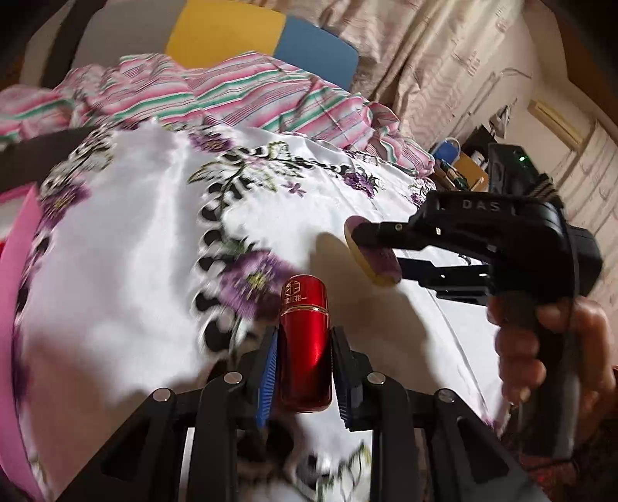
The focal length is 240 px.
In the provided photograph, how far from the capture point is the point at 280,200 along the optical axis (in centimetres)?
22.8

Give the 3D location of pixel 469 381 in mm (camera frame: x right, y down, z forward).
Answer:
(167, 112, 177)

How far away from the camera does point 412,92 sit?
2.940 ft

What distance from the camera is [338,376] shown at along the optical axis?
8.5 cm

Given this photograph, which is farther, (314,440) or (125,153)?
(125,153)

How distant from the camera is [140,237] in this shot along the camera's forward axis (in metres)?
0.135

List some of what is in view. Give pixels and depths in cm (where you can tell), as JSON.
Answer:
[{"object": "white embroidered satin cloth", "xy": [128, 309], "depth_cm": 10.4}, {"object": "gold band", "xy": [305, 308]}]

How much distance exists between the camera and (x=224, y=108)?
17.59 inches

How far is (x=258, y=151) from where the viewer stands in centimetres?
28.0

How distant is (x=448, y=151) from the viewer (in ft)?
5.238

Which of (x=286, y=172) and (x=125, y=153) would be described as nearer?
(x=125, y=153)

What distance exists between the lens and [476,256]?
116 millimetres

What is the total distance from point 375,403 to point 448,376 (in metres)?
0.155

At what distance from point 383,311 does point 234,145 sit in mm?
261

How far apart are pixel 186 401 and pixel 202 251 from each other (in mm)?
106

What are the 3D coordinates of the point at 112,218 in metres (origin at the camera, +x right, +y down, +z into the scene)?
(-0.140, -0.038, 0.130)

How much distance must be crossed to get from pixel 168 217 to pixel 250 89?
1.698 feet

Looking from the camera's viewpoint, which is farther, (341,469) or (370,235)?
(370,235)
